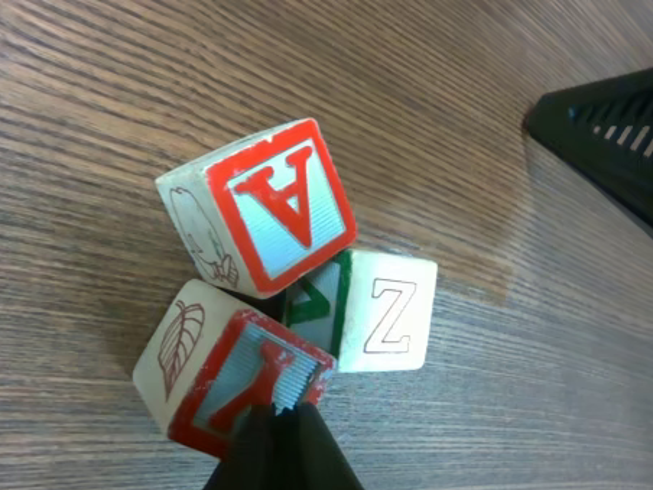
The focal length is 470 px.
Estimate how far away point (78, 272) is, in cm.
10.5
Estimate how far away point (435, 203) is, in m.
0.17
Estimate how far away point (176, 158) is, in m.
0.12
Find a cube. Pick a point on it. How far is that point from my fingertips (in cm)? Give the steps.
Where the fingertips would meet: at (282, 427), depth ≈ 9.5 cm
Cube: at (223, 363), depth ≈ 9.2 cm
Forward = object depth - fingertip depth = 9.2 - 9.5 = -0.3 cm
Right of the fingertips ≈ -1.2 cm
Down from the fingertips ≈ -1.4 cm
Straight-line distance = √(forward² + right² + down²) = √((-0.3)² + (-1.2)² + (-1.4)²) = 1.9 cm
